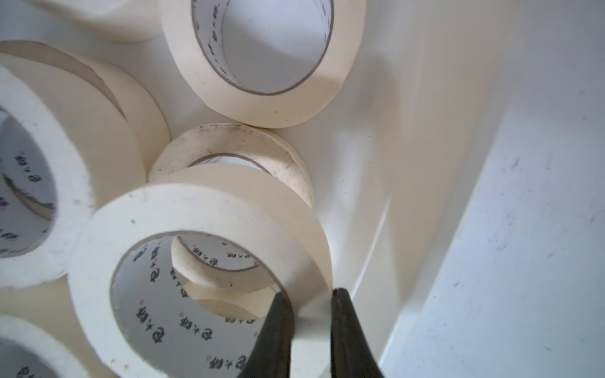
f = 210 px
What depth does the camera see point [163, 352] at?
Approximately 10.4 cm.
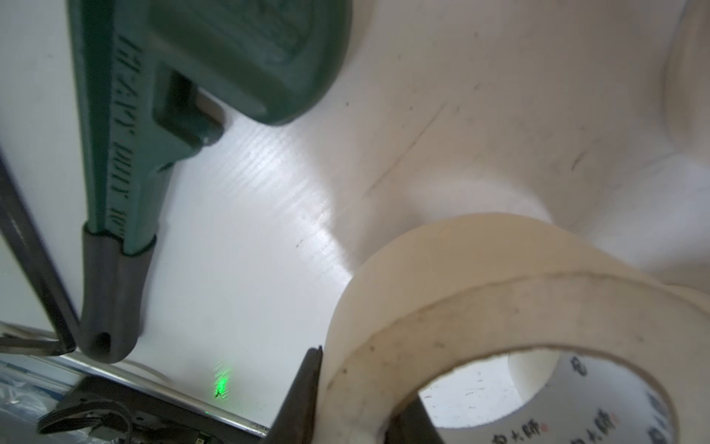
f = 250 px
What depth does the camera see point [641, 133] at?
Approximately 8.8 cm.
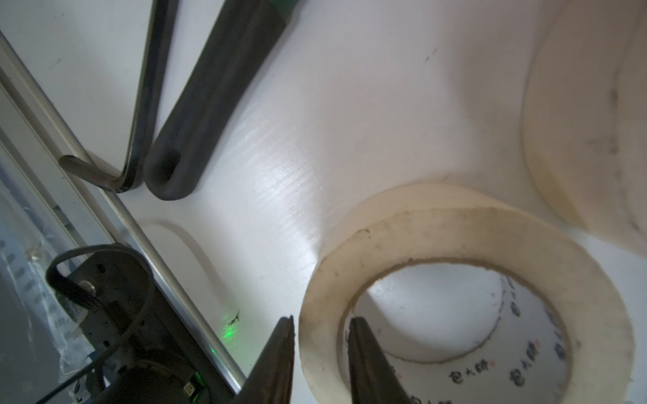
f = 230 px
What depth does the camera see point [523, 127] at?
Approximately 9.4 cm.
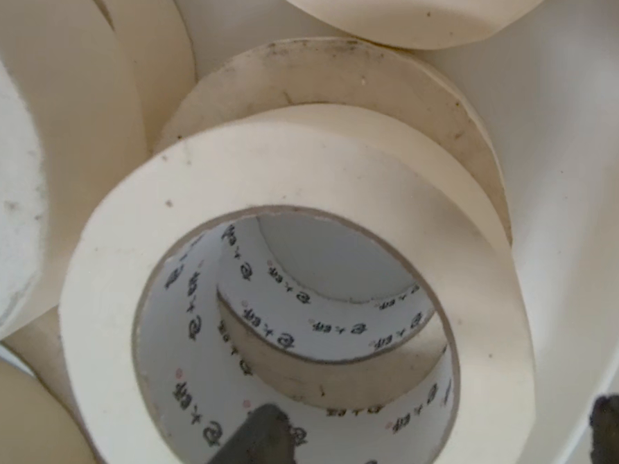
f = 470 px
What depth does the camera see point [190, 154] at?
Approximately 10.9 cm.
